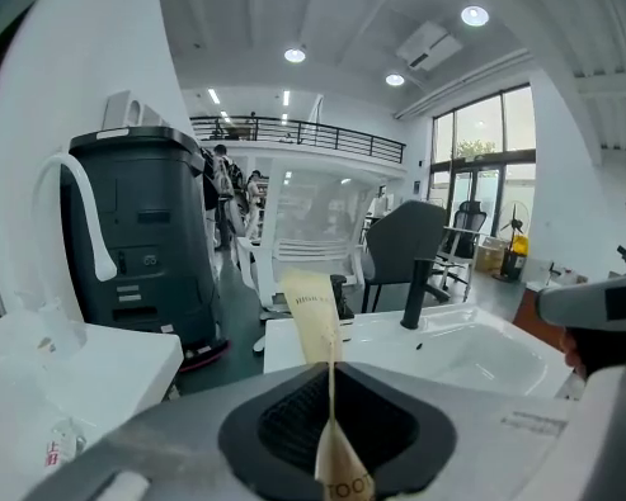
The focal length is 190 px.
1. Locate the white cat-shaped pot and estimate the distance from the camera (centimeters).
Not visible.
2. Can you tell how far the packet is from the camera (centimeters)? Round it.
13 cm.
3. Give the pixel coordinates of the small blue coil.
Small blue coil not visible.
